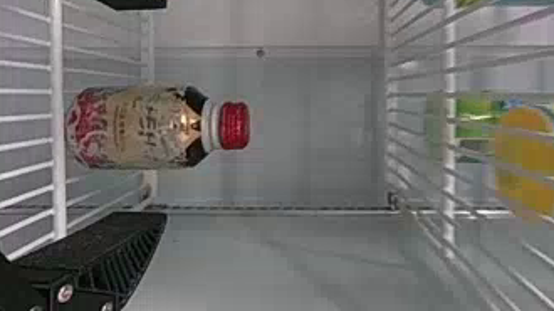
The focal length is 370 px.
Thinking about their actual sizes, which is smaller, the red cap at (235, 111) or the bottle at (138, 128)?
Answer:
red cap
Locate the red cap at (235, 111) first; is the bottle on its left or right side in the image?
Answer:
left
